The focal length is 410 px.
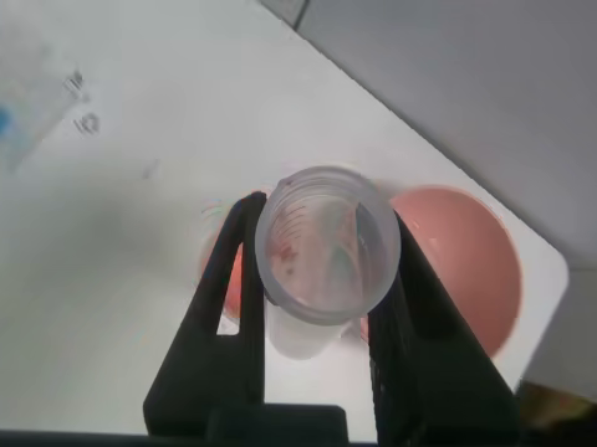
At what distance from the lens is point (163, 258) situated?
1.083ft

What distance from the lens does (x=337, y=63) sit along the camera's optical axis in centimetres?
39.6

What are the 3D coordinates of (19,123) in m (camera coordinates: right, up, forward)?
(-0.224, 0.080, 0.311)

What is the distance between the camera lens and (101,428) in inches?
11.82

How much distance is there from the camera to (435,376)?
0.071m

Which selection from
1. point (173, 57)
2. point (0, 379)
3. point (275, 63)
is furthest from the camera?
point (275, 63)

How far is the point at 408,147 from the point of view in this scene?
409mm

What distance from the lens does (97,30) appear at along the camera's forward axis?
34.0 cm

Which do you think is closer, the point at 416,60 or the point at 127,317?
the point at 127,317

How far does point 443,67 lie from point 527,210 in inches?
7.33

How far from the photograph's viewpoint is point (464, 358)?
7.4 cm

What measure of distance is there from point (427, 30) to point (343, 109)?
107 millimetres

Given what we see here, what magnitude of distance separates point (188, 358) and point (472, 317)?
1.096 feet

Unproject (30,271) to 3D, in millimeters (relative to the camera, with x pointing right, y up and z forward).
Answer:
(-209, -37, 301)

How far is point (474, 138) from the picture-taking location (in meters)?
0.377

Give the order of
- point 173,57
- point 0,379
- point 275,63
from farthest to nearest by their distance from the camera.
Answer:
point 275,63 > point 173,57 > point 0,379

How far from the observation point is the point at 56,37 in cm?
33.0

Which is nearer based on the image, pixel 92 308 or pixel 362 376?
pixel 92 308

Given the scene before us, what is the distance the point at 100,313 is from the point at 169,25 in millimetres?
258

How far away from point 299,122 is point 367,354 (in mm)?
223

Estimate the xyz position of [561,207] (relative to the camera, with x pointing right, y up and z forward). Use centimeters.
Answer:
(24.8, 1.5, 39.1)

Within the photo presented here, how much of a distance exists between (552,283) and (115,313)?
0.433 m
